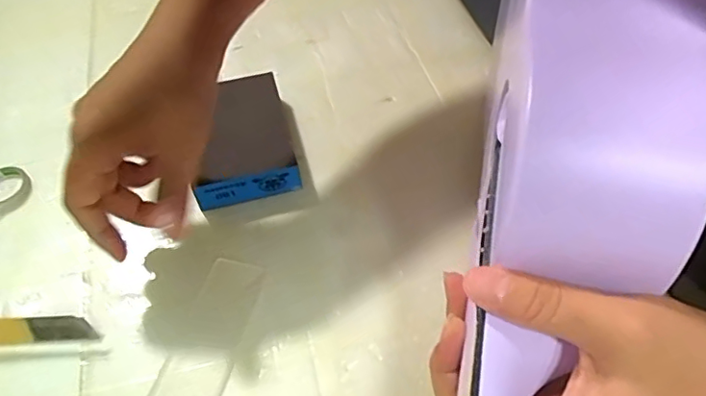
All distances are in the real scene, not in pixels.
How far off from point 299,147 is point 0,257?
0.674 ft

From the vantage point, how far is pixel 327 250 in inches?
13.63

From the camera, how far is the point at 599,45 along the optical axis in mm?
209

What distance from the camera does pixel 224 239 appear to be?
1.163ft

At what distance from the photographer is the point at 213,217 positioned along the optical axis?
0.367 metres

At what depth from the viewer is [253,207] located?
0.374 metres

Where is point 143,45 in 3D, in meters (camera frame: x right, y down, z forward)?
(-0.107, -0.078, 0.287)

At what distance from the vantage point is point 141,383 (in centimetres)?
30.2

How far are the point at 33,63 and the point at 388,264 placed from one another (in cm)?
36.8

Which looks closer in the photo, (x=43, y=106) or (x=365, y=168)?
(x=365, y=168)

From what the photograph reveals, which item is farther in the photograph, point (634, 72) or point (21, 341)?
point (21, 341)

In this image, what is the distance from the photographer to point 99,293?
33.7cm

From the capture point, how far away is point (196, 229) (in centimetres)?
35.8

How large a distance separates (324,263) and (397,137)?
0.381ft

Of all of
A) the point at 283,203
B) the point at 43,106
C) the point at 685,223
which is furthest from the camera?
the point at 43,106

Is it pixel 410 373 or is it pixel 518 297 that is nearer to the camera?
pixel 518 297

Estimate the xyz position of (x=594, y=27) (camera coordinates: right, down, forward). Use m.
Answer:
(0.093, -0.066, 0.216)

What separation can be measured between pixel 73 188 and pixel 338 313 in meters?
0.154

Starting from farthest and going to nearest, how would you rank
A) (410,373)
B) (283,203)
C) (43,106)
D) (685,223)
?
(43,106), (283,203), (410,373), (685,223)

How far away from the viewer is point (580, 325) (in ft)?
0.629

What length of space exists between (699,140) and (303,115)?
28.7 centimetres

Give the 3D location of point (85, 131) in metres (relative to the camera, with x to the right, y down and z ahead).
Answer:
(-0.129, -0.032, 0.270)

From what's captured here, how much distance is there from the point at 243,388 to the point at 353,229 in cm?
11.6
